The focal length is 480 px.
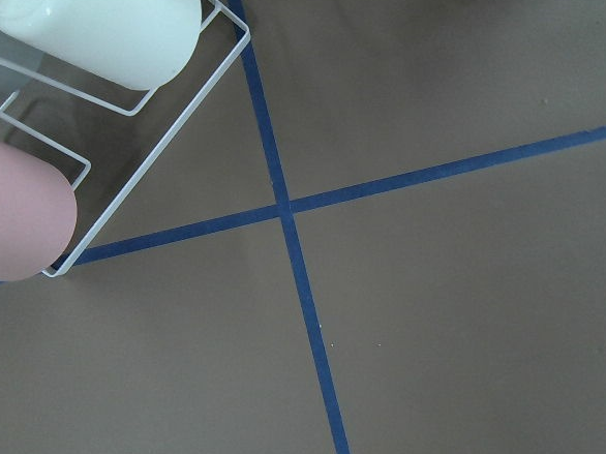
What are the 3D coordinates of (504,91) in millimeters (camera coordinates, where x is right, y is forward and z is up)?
(147, 352, 99)

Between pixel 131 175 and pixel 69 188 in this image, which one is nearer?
pixel 69 188

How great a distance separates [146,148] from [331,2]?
17.1cm

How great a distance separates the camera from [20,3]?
199mm

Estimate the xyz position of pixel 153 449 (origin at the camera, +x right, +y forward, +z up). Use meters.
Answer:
(-0.110, 0.355, -0.164)

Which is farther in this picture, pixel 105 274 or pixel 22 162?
pixel 105 274

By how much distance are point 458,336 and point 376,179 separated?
0.132 m

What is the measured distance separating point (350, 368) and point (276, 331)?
61 mm

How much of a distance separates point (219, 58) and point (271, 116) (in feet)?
0.183

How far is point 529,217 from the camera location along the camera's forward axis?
35.4 centimetres

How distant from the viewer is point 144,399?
35.4 cm

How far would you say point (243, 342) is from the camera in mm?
354

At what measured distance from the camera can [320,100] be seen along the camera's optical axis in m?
0.350

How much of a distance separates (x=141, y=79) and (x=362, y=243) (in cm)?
18.5

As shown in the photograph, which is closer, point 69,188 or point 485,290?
point 69,188

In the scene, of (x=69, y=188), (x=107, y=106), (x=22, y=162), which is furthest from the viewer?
(x=107, y=106)

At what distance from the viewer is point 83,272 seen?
1.152 feet

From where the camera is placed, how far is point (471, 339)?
35.7 cm

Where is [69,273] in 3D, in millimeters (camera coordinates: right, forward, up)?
(-170, 351, -34)

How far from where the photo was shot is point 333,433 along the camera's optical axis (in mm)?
357

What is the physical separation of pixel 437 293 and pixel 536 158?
0.123m

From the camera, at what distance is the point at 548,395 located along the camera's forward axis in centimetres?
35.9

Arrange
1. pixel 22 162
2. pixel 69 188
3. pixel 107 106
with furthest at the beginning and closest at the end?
pixel 107 106 → pixel 69 188 → pixel 22 162
